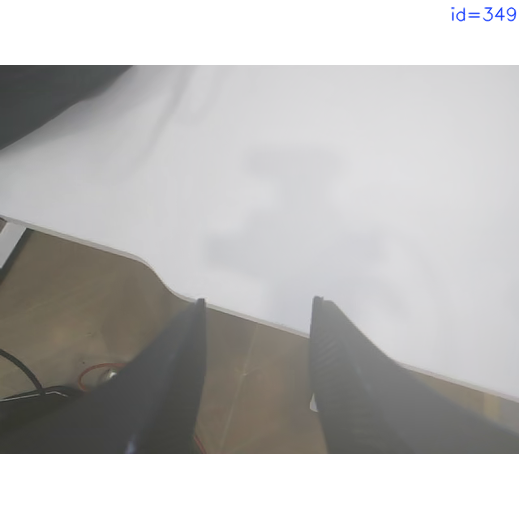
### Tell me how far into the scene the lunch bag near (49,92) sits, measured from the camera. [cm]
about 40.7 cm

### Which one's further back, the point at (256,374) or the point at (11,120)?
the point at (256,374)

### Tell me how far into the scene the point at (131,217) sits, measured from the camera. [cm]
about 39.7 cm

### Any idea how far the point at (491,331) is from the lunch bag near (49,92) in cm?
about 48.7 cm

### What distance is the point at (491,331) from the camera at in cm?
about 36.9 cm

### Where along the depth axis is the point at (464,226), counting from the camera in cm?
about 41.3 cm

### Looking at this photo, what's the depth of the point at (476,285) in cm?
about 38.7 cm

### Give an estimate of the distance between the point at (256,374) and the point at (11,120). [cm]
about 95.4 cm

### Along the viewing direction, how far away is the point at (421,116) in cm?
about 47.2 cm

